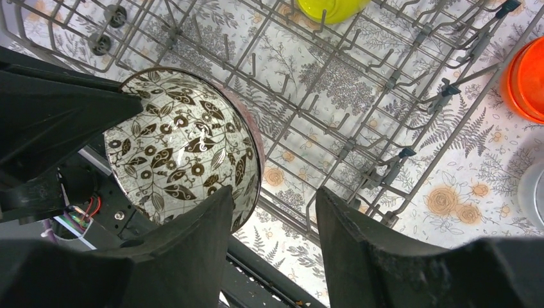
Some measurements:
viewer distance to the spot at pixel <355, 260> (mm): 75
depth at the spot at pixel <491, 190> (mm): 402
line length the spot at pixel <294, 185> to the spot at pixel <355, 260> (mm): 356
